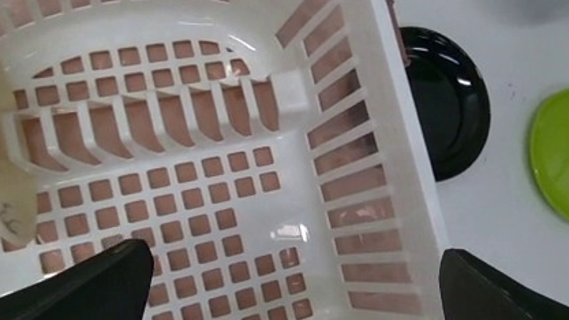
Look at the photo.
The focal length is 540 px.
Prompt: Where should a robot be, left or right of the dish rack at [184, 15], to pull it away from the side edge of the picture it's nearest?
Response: right

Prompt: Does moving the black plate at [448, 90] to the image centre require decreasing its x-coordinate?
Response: yes

